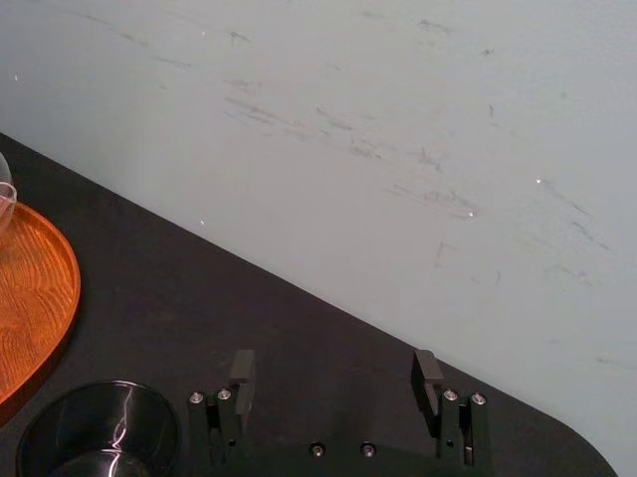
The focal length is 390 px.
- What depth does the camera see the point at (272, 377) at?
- 327 millimetres
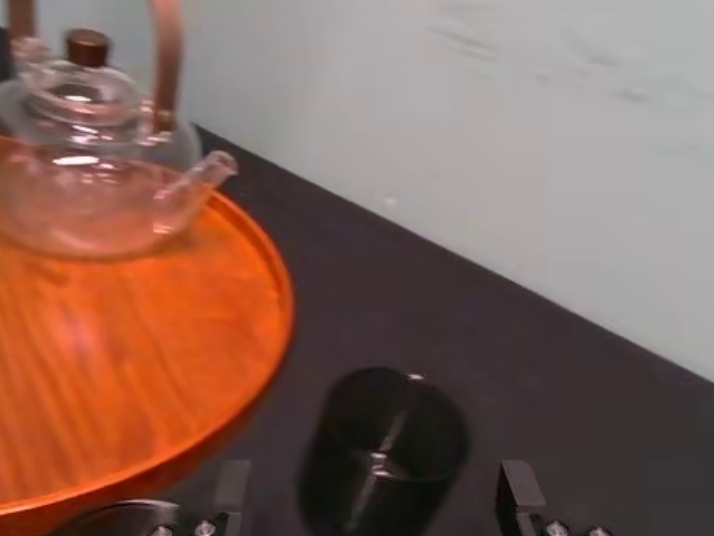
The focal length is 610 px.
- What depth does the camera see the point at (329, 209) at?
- 538 millimetres
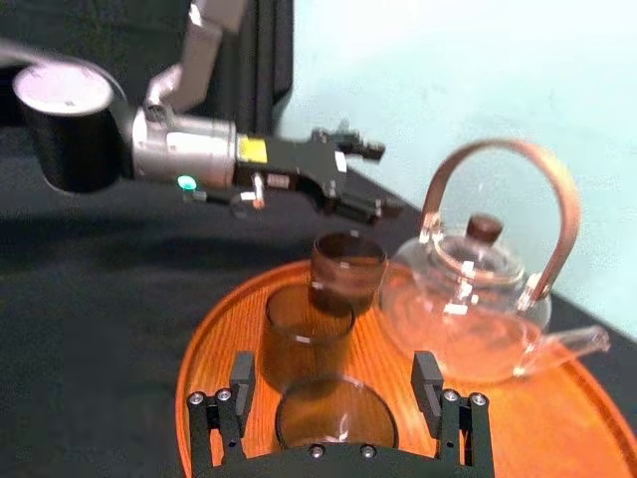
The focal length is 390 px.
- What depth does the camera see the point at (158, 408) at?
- 267 millimetres
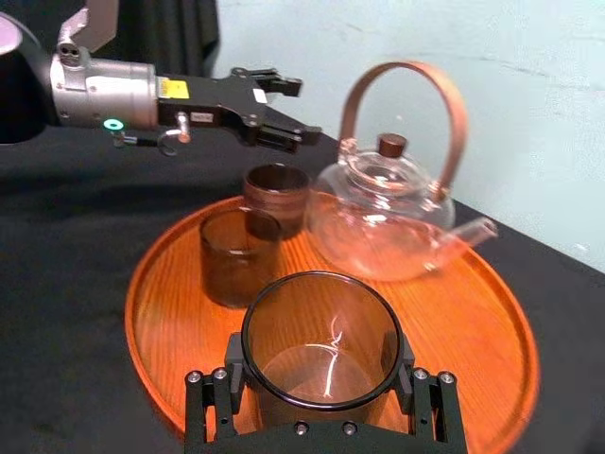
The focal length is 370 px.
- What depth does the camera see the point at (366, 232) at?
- 333 millimetres
